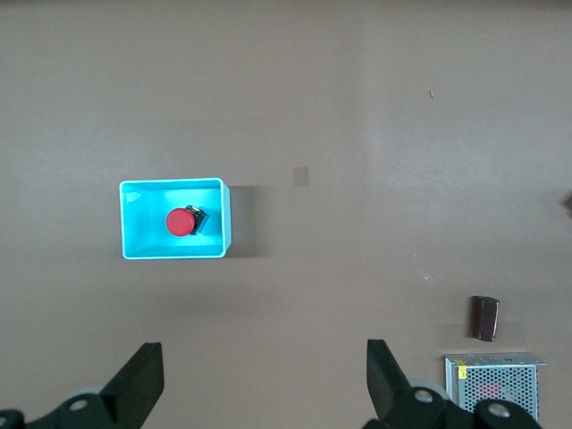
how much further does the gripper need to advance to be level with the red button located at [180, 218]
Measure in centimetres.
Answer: Around 29.3 cm to go.
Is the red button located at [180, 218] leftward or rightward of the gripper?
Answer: Left for the red button located at [180, 218].
